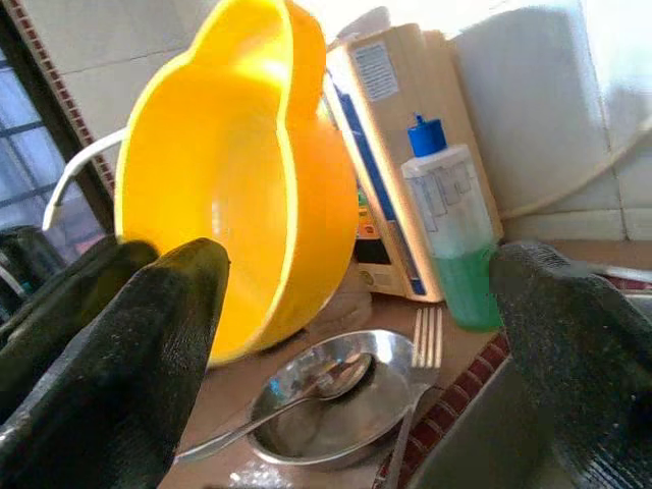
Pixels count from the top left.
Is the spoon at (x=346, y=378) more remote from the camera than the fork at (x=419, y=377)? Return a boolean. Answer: True
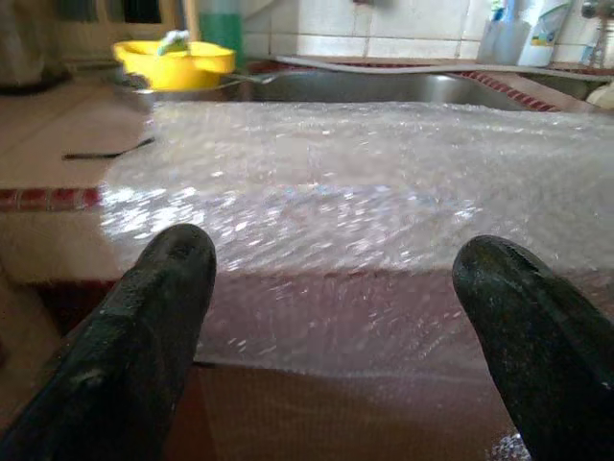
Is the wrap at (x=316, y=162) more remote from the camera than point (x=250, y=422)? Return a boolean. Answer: False
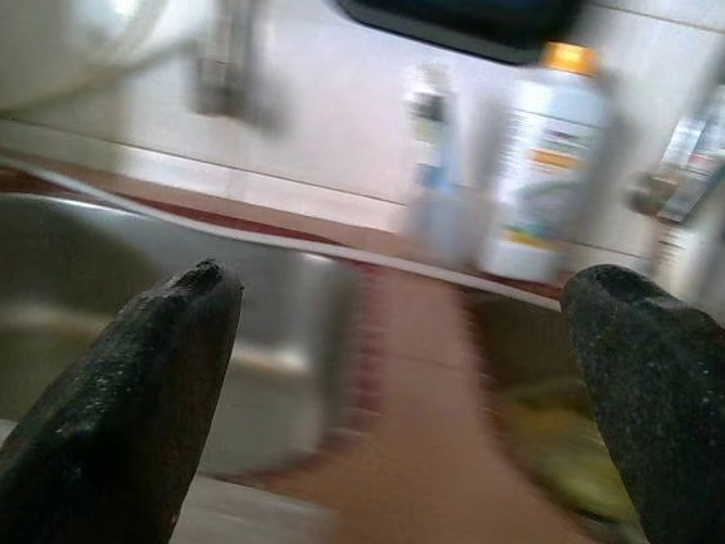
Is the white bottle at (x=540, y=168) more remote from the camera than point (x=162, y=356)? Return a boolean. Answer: True
